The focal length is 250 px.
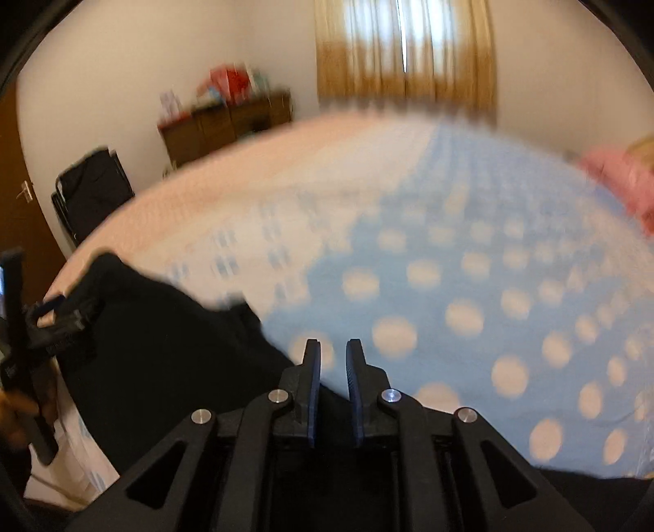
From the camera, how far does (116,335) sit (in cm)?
15.7

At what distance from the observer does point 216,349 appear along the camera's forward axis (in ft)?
0.488

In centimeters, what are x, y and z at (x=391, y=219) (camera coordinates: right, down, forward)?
(7.1, -7.1, 27.5)

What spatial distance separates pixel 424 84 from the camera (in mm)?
1391

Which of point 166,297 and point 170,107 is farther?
point 170,107

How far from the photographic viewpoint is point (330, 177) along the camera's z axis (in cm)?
39.0

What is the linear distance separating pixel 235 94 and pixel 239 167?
198.6 cm

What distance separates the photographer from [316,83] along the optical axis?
1.788m

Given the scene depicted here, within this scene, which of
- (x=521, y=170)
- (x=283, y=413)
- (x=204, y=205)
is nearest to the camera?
(x=283, y=413)

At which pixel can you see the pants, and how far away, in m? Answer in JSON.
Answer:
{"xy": [164, 360], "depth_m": 0.145}

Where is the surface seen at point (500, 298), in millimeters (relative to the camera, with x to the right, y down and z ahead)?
(143, 14, 175)

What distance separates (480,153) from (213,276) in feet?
2.238

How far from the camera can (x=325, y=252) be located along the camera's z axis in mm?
239

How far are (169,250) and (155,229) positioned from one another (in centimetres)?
9.2

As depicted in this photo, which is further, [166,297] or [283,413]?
[166,297]

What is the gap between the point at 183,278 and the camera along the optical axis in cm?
23.0

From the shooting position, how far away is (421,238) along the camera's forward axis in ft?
0.799

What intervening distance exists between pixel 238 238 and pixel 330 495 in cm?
26.4
